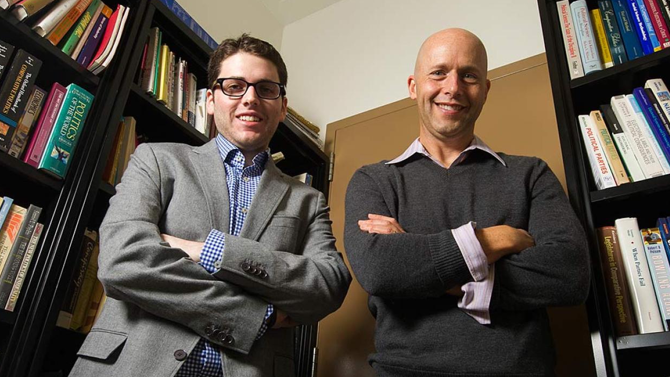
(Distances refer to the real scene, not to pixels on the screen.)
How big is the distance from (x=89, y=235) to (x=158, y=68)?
2.08 ft

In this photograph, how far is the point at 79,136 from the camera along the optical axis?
1.40m

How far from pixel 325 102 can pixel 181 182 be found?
1546 mm

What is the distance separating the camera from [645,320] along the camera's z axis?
3.96 feet

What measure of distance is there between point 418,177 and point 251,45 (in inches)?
27.2

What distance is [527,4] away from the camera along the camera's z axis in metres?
2.27

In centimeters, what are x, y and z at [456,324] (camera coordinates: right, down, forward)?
(28, 31, 111)

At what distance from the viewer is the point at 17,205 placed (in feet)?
4.44

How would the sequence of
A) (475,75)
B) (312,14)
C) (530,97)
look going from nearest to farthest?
(475,75) < (530,97) < (312,14)

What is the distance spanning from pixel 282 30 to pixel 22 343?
254 cm

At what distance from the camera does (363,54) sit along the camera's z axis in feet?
8.98

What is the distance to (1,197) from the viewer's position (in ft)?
4.25

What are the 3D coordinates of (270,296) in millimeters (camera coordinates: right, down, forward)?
(-150, 253, 1149)

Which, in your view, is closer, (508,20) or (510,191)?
(510,191)

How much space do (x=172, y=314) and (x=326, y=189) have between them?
4.79 ft

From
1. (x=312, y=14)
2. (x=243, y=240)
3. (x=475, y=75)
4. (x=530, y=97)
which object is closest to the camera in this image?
(x=243, y=240)

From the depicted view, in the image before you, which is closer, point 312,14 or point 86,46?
point 86,46

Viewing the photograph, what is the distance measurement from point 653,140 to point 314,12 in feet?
7.55

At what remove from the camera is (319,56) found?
2953 millimetres

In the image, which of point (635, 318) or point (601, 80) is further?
point (601, 80)

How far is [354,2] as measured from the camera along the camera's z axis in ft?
9.78

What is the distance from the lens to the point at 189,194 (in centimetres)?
129

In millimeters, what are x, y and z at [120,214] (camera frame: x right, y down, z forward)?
(-503, 62, 1154)
